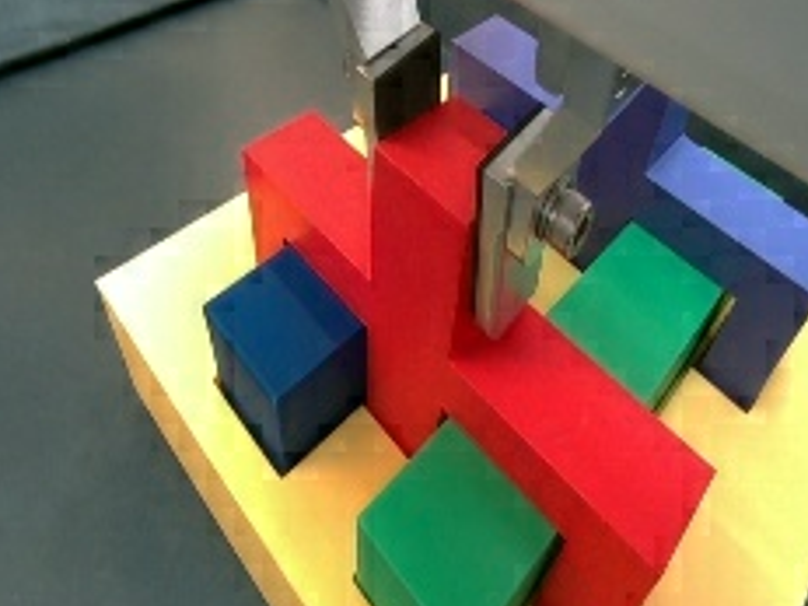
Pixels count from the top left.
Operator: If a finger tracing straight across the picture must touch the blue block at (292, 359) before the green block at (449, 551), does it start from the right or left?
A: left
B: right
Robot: A
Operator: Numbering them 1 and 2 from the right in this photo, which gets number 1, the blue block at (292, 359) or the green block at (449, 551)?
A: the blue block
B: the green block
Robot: B
